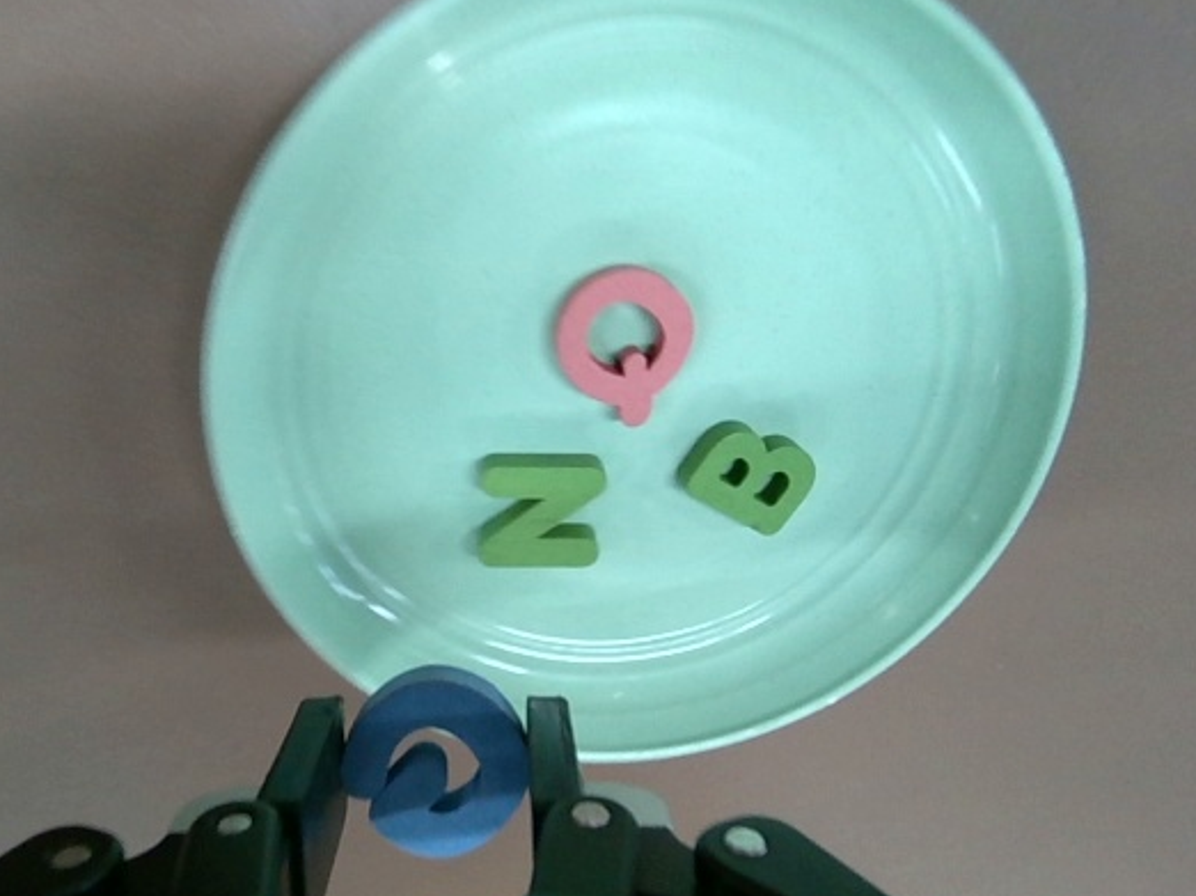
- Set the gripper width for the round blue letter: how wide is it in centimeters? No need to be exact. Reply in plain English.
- Just about 3cm.
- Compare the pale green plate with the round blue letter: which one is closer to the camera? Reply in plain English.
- The round blue letter, I think.
